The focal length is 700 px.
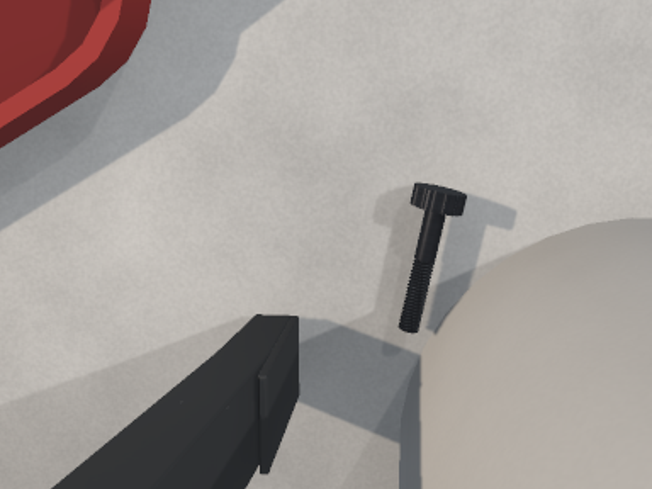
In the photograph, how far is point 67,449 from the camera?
5.73 inches

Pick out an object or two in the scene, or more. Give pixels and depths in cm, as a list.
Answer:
- bolt [427,248]: 12.2 cm

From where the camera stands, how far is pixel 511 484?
0.067m

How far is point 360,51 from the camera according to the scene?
122 millimetres

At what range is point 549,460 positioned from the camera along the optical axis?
64mm

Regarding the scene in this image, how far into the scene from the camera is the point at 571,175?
122 millimetres
